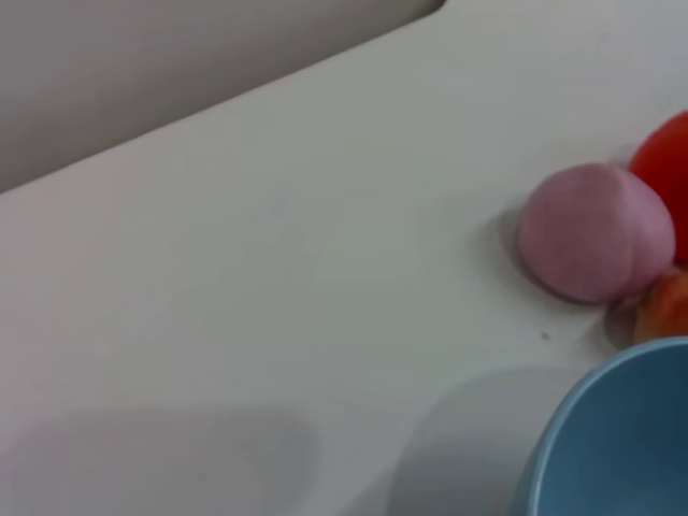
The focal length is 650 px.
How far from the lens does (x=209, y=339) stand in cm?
26.4

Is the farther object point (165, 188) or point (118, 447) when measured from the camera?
point (165, 188)

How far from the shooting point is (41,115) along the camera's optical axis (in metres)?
0.309

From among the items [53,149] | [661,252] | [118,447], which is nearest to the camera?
[118,447]

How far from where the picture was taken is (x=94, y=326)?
0.853 ft

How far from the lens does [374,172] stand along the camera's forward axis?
13.15 inches

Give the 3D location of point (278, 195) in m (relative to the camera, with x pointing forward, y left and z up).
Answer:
(0.316, 0.028, 0.032)

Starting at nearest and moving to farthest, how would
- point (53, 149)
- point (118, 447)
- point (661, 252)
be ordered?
point (118, 447), point (661, 252), point (53, 149)

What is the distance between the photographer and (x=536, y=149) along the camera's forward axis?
0.363m

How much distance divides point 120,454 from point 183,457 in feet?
0.070

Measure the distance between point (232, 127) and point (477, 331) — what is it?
16.1 cm

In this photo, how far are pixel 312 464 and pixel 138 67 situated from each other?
8.30 inches

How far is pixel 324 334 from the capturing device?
27.3 cm

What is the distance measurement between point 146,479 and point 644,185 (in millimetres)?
233

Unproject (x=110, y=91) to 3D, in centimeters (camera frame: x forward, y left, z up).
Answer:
(32.5, 11.2, 8.3)

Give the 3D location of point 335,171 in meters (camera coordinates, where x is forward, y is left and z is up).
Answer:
(0.331, 0.000, 0.045)

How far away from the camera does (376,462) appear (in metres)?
0.244

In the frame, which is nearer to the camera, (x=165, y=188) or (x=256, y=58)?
(x=165, y=188)

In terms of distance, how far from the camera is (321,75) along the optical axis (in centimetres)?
37.4

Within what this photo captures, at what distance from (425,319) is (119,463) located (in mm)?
134

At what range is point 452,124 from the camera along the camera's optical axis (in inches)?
14.39

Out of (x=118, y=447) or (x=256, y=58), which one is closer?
(x=118, y=447)
